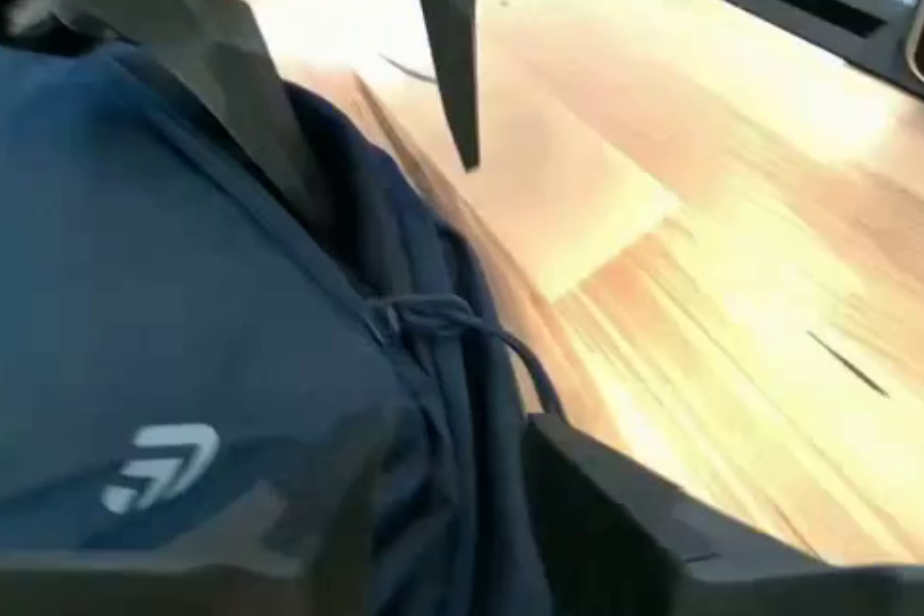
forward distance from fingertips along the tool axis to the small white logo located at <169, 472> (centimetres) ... 3
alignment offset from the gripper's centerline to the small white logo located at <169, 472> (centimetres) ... 7 to the left, 3 down
